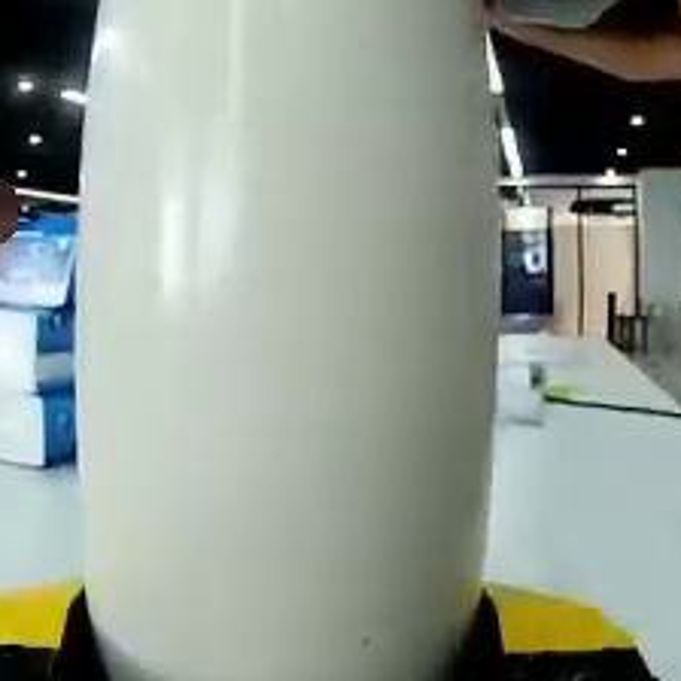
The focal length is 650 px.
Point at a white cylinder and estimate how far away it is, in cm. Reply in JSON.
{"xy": [287, 162], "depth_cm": 6.9}
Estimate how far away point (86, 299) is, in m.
0.084
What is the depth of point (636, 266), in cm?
572.7
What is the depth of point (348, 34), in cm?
7.0
